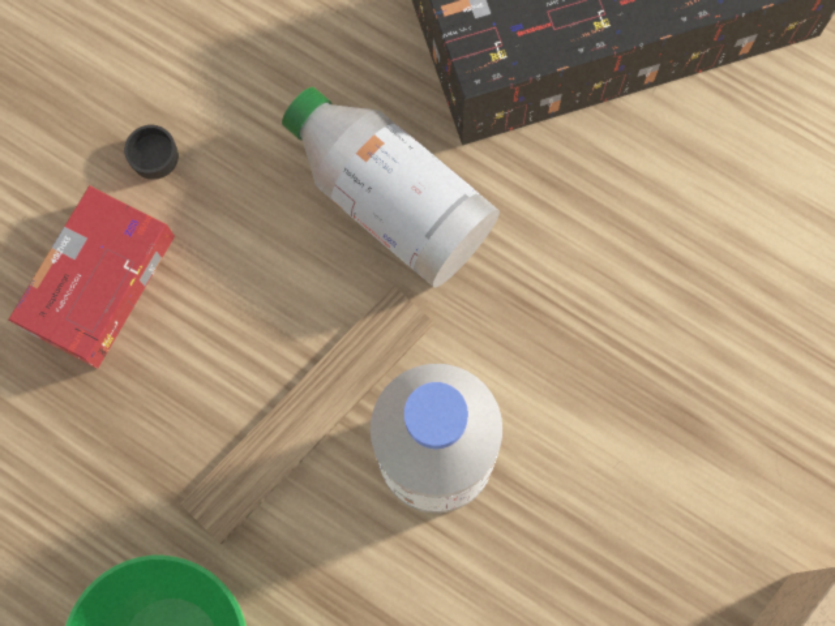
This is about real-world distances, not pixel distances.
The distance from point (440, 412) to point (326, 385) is 167 mm.
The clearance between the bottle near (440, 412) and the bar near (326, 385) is 22 mm.
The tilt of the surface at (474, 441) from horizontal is 57 degrees.
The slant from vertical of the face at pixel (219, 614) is 43 degrees.
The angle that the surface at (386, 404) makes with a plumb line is 34 degrees.
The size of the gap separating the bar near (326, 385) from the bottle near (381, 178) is 17 mm.
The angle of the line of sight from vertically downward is 14 degrees.
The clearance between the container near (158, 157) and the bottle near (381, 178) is 68 mm.
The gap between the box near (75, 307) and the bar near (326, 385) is 94 mm.
